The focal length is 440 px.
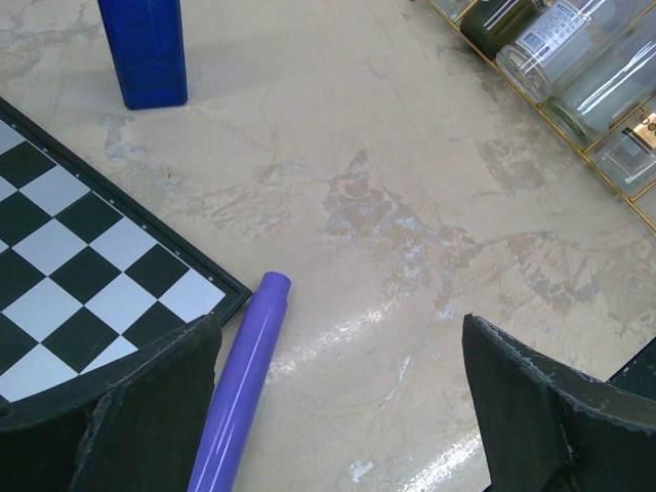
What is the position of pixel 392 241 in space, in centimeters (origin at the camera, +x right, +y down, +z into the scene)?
(6.5, -0.5, 44.1)

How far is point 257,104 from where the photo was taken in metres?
0.485

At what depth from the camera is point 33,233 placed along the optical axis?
1.157 ft

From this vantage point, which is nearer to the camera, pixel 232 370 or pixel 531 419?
pixel 531 419

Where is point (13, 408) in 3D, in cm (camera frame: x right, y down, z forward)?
(-5.3, 2.8, 7.9)

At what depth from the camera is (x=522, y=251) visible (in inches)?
18.46

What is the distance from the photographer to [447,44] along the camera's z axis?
60.7 cm

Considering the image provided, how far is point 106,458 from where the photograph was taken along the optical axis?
8.1 cm

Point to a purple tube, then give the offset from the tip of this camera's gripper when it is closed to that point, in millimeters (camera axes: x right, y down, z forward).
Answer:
[241,388], offset (-66, 77, 172)

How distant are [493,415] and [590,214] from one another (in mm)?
501

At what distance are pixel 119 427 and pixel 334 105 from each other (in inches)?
18.50

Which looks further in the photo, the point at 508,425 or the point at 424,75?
the point at 424,75

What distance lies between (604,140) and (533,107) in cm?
10.1

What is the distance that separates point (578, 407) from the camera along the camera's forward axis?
0.232ft

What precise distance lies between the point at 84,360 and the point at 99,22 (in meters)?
0.370

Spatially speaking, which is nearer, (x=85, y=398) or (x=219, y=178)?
(x=85, y=398)

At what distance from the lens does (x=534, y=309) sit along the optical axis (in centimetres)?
43.9

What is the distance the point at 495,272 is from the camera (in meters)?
0.449
